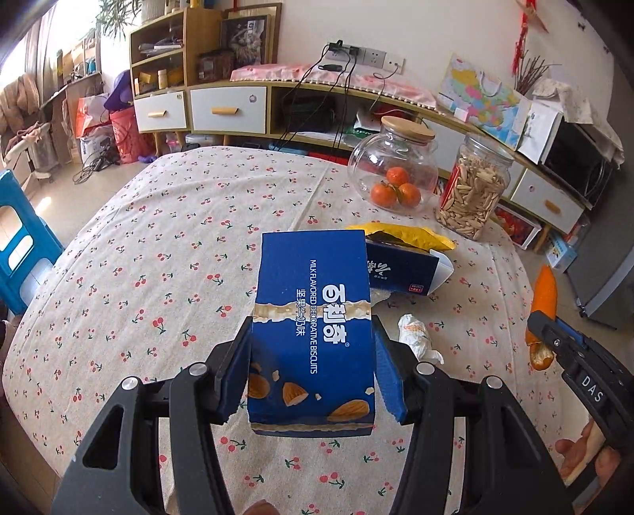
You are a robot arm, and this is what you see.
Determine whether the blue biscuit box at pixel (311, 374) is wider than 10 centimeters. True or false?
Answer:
False.
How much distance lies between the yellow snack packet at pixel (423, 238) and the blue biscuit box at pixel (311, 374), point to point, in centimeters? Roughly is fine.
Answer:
23 centimeters.
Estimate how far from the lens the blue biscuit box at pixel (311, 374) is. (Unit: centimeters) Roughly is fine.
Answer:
9 centimeters.
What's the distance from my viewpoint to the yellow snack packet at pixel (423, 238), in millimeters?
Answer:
264 millimeters.
